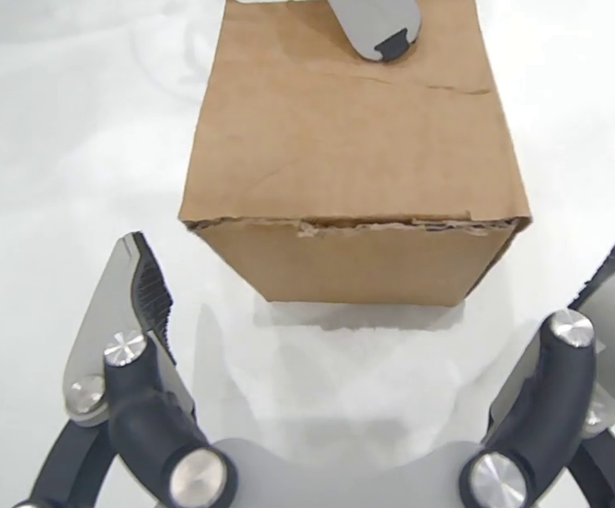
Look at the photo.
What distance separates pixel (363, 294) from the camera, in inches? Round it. 6 inches
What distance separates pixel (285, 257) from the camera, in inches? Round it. 5 inches
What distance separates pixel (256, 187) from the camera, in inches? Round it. 4 inches
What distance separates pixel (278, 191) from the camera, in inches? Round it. 4 inches
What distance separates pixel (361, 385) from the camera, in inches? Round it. 6 inches
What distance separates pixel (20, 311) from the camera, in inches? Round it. 8 inches
